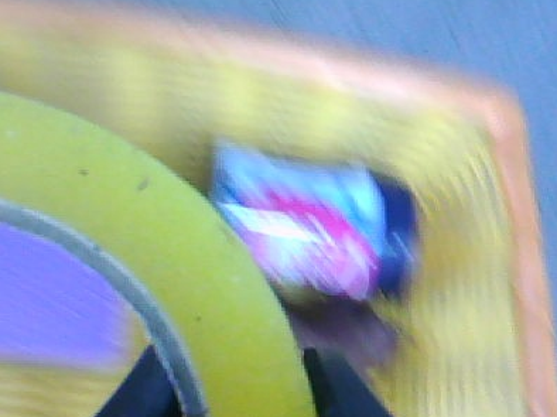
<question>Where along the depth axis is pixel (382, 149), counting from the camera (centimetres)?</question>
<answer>29.2 cm</answer>
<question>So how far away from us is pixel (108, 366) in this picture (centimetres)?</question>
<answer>26.7 cm</answer>
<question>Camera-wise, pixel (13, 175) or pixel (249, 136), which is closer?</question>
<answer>pixel (13, 175)</answer>
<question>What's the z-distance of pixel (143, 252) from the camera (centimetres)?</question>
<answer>8.0 cm</answer>
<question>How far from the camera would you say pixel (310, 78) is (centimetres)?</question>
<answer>27.4 cm</answer>
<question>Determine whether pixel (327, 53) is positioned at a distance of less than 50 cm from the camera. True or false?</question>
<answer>true</answer>
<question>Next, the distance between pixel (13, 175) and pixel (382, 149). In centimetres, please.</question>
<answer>22.7 cm</answer>
